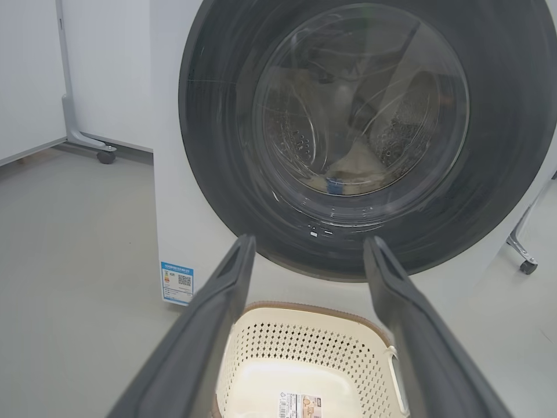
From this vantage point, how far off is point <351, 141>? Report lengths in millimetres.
About 436 mm from the camera.

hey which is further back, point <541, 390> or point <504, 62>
Point <541, 390>, it's more distant.

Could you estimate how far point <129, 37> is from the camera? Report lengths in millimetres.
It's about 915 mm away.

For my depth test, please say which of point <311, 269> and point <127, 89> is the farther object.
It would be point <127, 89>.

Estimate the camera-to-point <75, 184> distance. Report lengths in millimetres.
That's 1007 mm.

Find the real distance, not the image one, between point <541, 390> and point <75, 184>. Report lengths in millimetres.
I get 1449 mm.

